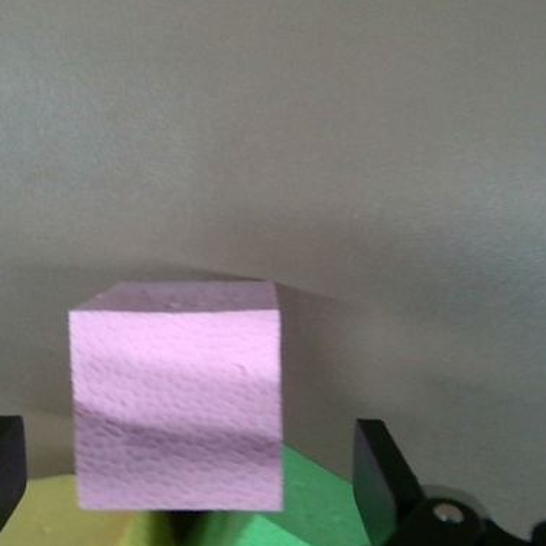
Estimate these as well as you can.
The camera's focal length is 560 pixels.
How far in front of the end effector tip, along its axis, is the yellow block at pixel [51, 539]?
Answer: 0.6 in
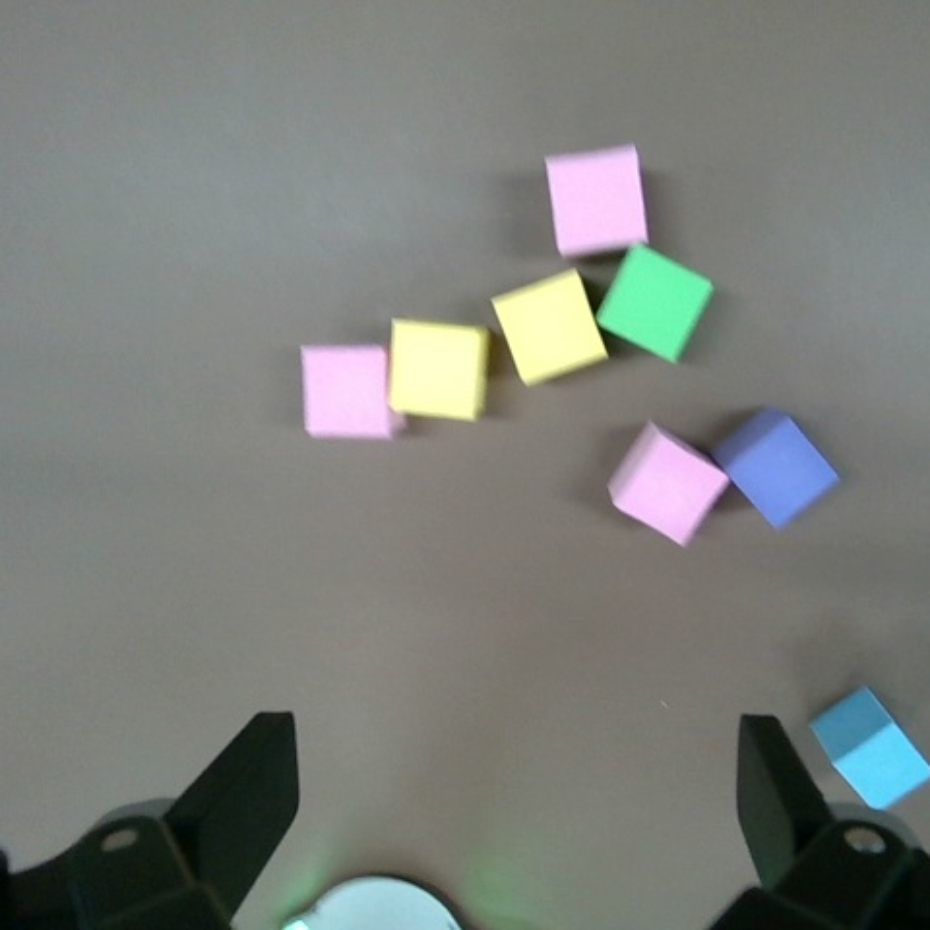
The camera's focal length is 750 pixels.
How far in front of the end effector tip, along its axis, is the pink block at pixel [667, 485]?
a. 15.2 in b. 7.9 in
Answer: a
